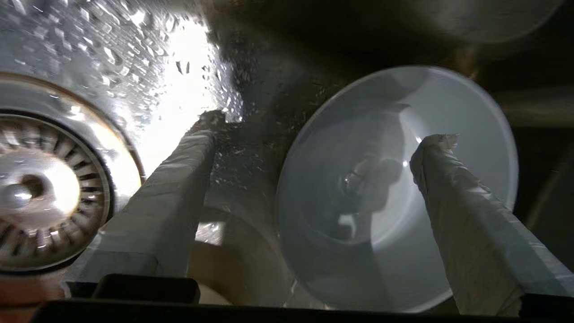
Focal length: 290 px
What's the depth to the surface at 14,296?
0.150 m, roughly.

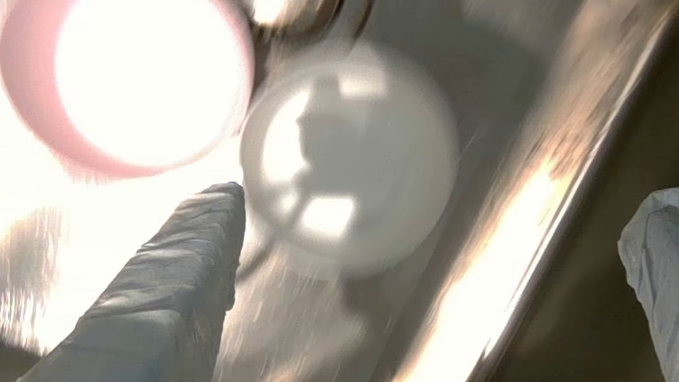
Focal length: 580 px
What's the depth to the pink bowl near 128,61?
0.351 m, roughly.

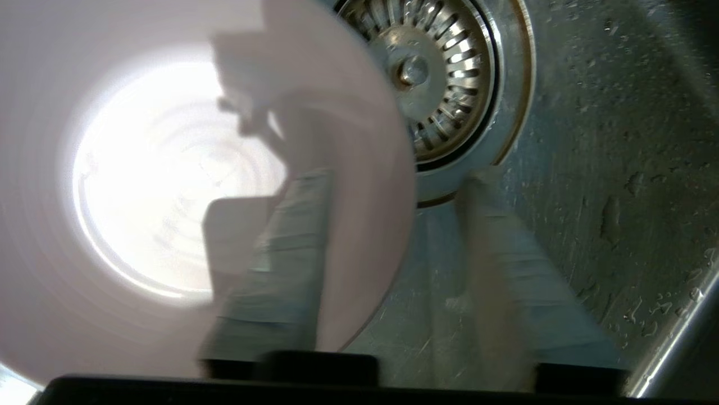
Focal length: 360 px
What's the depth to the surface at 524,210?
0.192 m, roughly.

